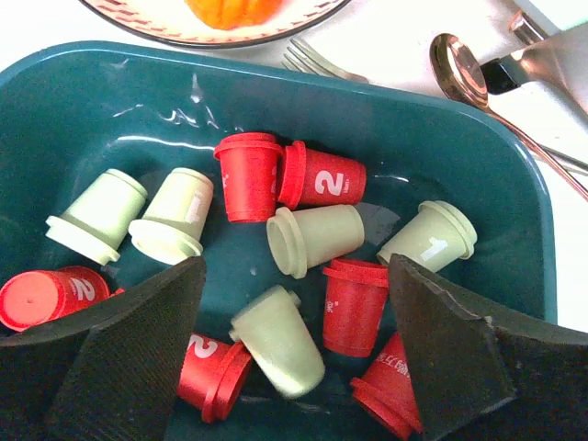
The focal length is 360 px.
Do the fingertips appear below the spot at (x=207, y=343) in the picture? no
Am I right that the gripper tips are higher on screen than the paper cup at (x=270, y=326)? yes
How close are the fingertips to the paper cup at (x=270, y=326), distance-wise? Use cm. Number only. 3.1
